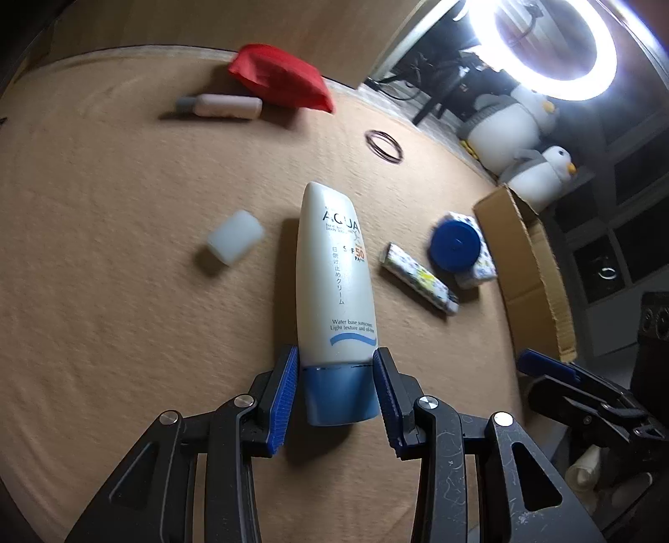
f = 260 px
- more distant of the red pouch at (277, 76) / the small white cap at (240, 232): the red pouch
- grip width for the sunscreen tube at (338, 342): 1.6 inches
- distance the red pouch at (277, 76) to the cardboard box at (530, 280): 13.5 inches
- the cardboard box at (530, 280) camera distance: 9.7 inches
